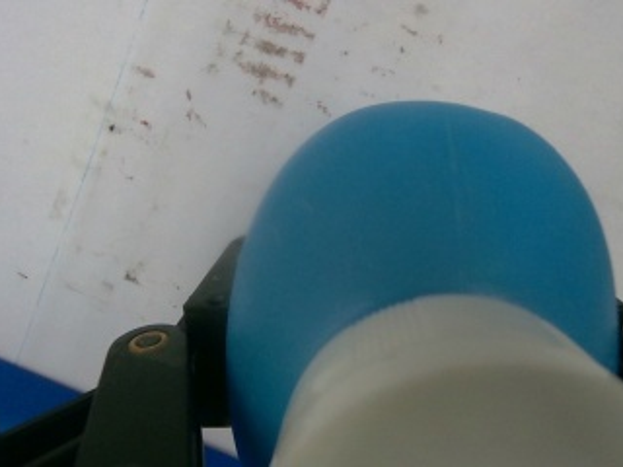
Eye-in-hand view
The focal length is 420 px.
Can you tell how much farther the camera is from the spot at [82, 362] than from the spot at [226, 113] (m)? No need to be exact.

0.03 meters

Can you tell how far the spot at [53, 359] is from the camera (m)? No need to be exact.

0.24 meters

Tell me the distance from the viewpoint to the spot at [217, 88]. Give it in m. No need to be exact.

0.21 meters

